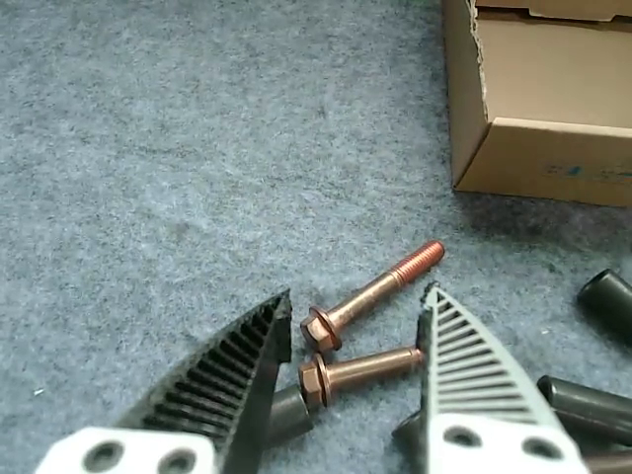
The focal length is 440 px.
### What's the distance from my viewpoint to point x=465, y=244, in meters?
Point x=465, y=244 sits about 0.210 m away.

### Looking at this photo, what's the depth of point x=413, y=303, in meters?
0.197 m from the camera.

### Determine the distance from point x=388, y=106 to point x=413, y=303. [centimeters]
Roughly 11.4 cm in a straight line.

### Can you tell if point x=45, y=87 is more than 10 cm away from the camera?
yes

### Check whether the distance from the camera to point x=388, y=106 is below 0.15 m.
no

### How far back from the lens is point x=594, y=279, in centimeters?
Its depth is about 19.1 cm.

